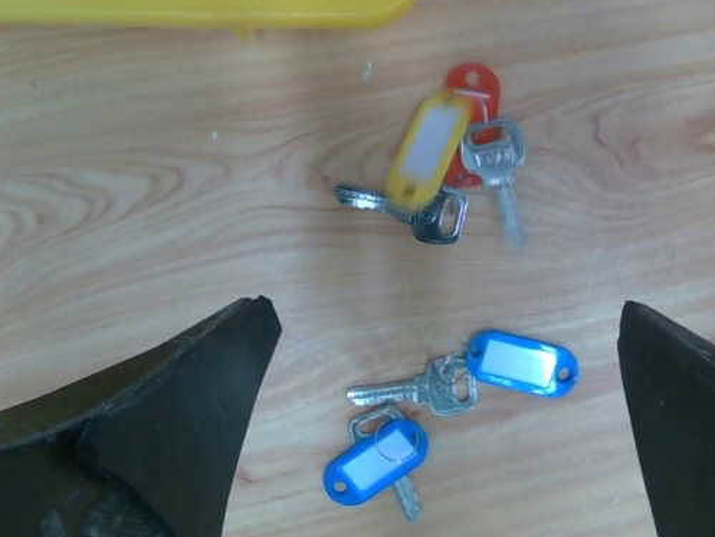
The small key seen at (429, 390) reaches the yellow tag seen at (446, 110) after moving, by the camera's directions, 1 centimeter to the right, 11 centimeters up and 2 centimeters back.
Vertical direction in the photo, the grey key seen at (387, 412) to the yellow tag: up.
